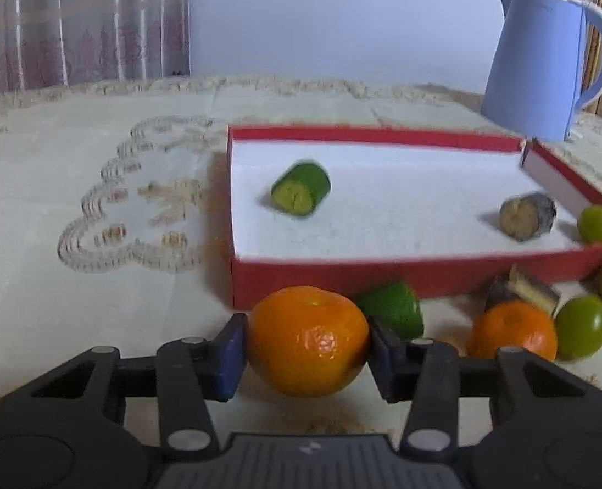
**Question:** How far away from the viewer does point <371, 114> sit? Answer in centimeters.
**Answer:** 51 centimeters

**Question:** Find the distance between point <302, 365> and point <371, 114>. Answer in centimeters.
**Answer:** 45 centimeters

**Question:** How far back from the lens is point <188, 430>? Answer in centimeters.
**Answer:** 7 centimeters

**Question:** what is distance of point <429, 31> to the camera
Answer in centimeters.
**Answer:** 102 centimeters

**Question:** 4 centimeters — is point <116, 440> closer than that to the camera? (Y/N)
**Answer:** N

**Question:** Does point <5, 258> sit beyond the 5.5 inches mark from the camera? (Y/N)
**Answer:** Y

